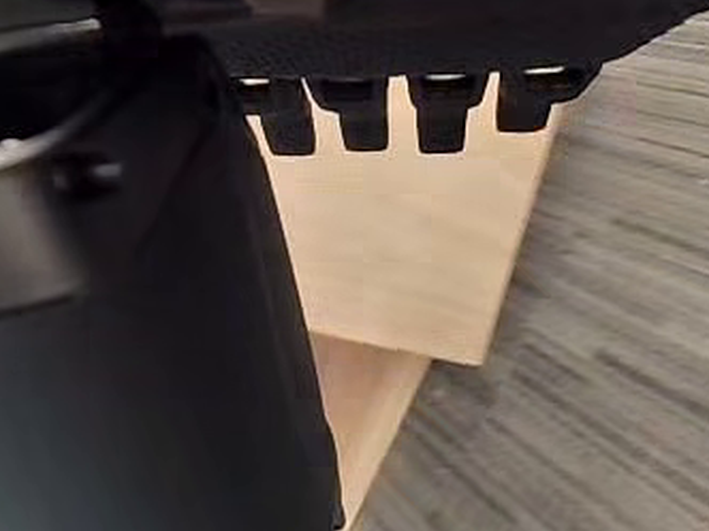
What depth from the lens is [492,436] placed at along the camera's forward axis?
0.81 meters

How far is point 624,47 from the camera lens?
7.5 cm

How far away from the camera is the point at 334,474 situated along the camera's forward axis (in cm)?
9.0

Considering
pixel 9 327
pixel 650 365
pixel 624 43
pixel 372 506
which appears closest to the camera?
pixel 9 327

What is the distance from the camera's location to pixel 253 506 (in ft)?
0.22

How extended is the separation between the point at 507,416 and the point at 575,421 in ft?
0.30

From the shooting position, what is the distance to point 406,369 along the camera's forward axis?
0.89m

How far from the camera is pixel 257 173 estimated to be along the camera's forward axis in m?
0.07

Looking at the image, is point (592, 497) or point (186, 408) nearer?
point (186, 408)

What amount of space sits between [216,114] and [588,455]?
2.446 feet

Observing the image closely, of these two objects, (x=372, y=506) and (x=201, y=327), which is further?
(x=372, y=506)

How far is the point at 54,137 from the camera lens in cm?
5.1

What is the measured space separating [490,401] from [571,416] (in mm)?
113

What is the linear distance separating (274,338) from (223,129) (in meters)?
0.02

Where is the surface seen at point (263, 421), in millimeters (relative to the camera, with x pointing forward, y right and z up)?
(68, -9, -16)

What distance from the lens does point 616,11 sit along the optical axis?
0.06 metres

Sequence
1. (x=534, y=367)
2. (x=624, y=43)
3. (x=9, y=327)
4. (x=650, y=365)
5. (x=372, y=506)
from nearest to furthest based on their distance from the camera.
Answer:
(x=9, y=327) → (x=624, y=43) → (x=650, y=365) → (x=534, y=367) → (x=372, y=506)

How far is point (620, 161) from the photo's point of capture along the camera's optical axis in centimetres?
77.5

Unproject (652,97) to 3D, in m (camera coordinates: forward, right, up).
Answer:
(0.764, 0.362, 0.205)

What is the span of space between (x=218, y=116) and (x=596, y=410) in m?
0.74

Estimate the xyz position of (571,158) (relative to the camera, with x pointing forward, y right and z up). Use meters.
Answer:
(0.824, 0.282, 0.138)

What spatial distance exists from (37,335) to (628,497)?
739mm
